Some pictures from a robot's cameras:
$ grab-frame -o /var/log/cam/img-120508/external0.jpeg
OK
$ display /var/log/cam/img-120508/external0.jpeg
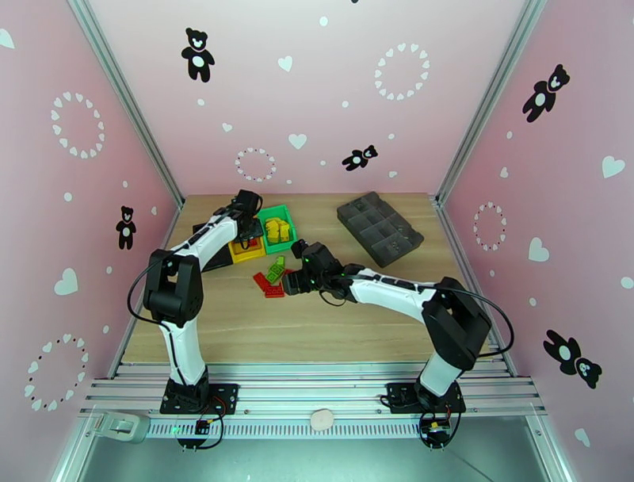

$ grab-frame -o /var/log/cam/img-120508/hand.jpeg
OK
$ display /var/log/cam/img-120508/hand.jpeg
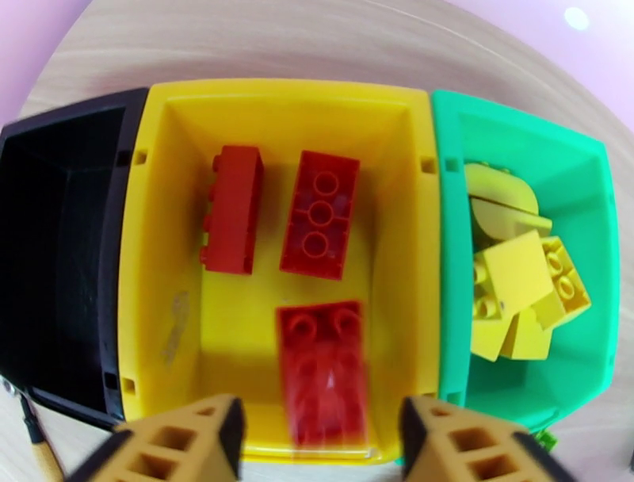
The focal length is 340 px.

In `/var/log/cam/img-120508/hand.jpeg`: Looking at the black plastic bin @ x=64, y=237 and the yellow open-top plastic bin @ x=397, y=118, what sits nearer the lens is the yellow open-top plastic bin.
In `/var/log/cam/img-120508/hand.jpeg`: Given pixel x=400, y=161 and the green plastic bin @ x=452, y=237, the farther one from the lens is pixel x=400, y=161.
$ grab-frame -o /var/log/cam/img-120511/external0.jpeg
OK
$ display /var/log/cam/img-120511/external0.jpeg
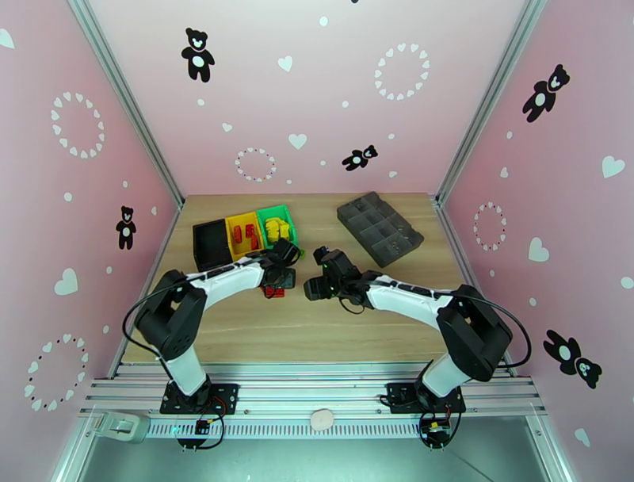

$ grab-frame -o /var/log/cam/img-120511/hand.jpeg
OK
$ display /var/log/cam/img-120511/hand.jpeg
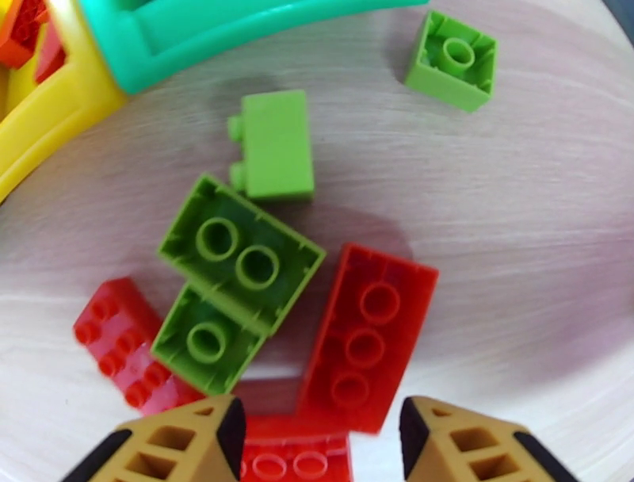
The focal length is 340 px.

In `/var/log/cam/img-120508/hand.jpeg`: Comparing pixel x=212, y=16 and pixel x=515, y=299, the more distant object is pixel x=212, y=16.
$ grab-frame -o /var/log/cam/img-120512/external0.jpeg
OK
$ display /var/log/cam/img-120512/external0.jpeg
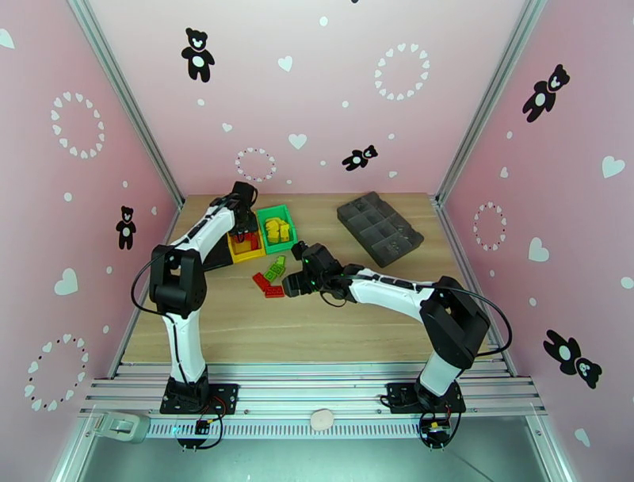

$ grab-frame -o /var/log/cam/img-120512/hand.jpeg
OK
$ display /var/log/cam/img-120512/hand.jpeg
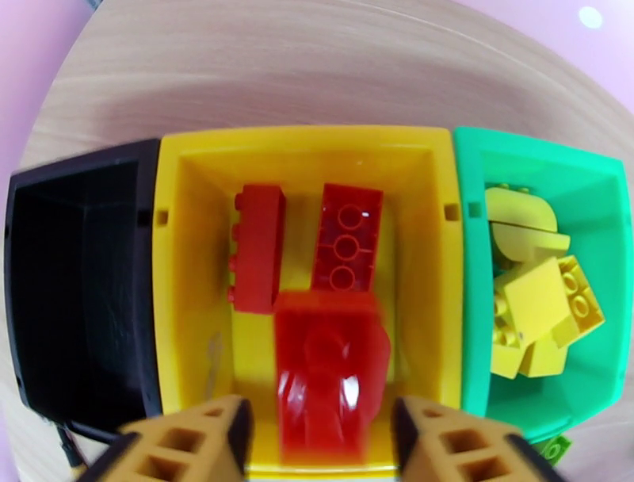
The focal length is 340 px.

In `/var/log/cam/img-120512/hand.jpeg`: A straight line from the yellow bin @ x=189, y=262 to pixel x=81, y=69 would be 25 centimetres long.
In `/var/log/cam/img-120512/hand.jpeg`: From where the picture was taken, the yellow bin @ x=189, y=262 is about 13 centimetres away.
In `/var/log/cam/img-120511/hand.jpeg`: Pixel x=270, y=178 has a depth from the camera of 9 centimetres.
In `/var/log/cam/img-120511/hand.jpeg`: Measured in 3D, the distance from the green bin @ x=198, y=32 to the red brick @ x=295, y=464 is 15 centimetres.
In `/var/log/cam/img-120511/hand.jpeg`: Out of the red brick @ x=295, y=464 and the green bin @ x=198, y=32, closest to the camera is the green bin.
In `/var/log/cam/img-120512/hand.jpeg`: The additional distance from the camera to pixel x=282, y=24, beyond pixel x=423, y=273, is 7 centimetres.
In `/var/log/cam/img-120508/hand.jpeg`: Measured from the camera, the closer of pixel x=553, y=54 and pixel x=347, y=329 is pixel x=347, y=329.
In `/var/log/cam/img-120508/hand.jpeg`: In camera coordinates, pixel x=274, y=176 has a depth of 19 centimetres.
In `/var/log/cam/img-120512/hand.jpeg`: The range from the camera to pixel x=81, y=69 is 21 centimetres.
